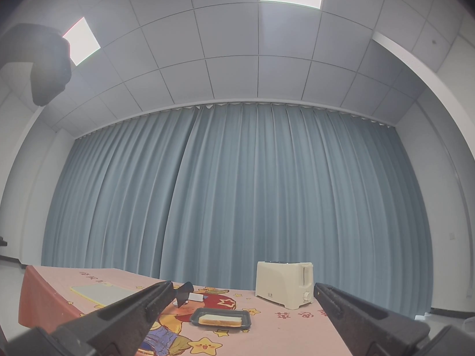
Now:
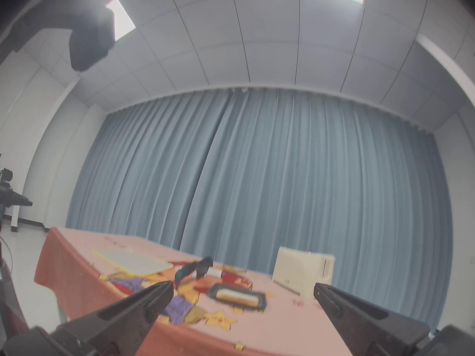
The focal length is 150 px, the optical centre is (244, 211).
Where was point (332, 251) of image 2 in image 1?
[311, 254]
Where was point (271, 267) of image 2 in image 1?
[254, 282]
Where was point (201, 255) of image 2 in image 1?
[182, 280]
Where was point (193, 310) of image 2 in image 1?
[177, 340]
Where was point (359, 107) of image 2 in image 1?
[321, 112]
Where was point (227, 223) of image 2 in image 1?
[204, 242]
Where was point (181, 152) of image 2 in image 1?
[151, 174]
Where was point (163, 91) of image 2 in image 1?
[129, 113]
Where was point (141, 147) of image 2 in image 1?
[110, 173]
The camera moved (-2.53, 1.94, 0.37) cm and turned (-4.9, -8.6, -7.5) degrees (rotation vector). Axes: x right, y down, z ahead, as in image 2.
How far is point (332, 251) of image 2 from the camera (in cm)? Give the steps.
Match in image 1: (311, 254)
Lens distortion: too large to triangulate
Depth by eye ≈ 113.1 cm
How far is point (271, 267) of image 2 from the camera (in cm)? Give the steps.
Match in image 1: (254, 282)
Lens distortion: small
With the camera's turn undone = (254, 282) rotated by (4.9, 8.6, 7.5) degrees = (268, 270)
Disparity in x = 268 − 271 = -3 px, too small to triangulate
Depth by eye ≈ 117.4 cm
